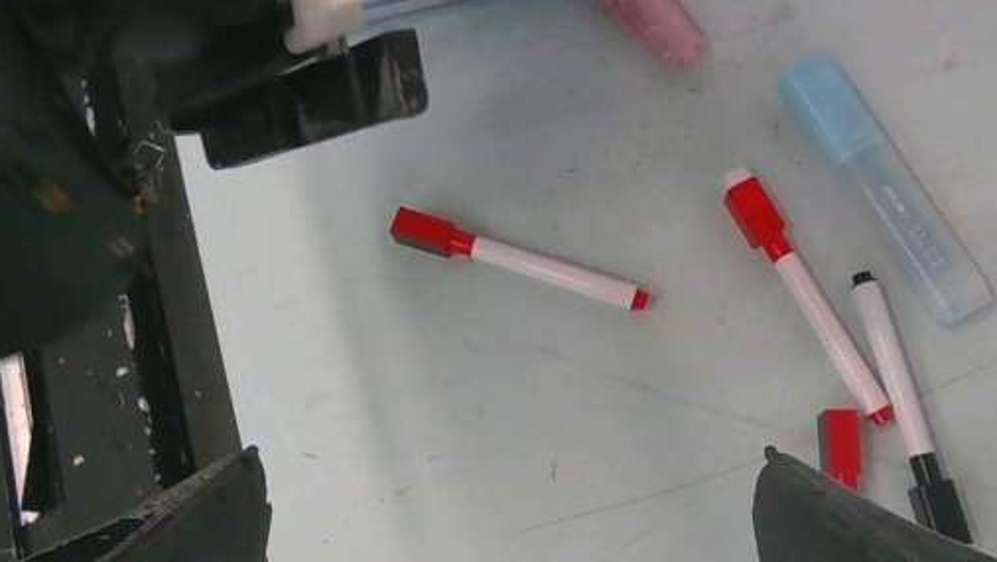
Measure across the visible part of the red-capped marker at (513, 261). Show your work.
True span ≈ 10.5 cm
Edges: (392, 221), (646, 306)
Span in the image = √((646 - 392)² + (306 - 221)²) = 268 px
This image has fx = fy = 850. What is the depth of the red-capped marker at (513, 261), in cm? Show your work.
Depth = focal length × true span / span in the image = 850 × 10.5 / 268 = 33.3 cm
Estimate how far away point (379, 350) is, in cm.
33.9
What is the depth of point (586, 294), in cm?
33.2
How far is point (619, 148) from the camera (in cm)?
35.0
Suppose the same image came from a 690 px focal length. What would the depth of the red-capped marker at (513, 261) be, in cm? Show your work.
Depth = focal length × true span / span in the image = 690 × 10.5 / 268 = 27.0 cm
